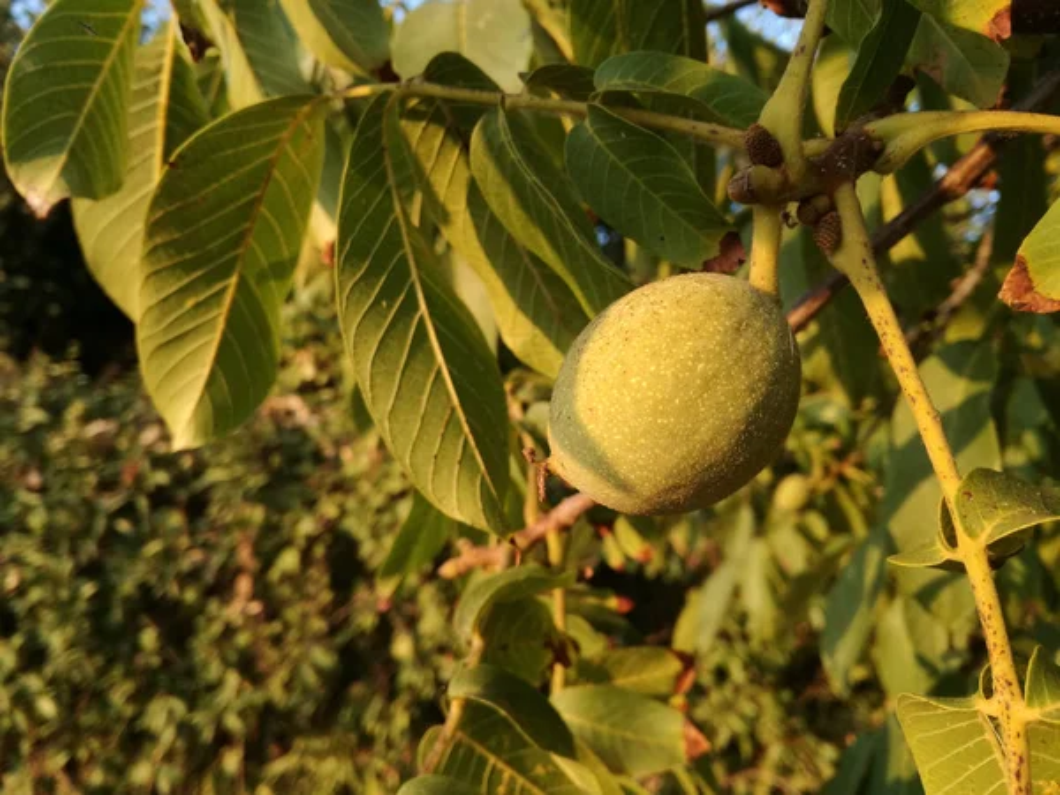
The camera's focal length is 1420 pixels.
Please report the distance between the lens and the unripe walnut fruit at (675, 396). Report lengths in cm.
24.2
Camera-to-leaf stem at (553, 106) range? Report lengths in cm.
28.7
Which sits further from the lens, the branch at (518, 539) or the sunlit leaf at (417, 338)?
branch
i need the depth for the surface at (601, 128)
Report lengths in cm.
27.9
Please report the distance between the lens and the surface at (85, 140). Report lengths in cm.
30.8
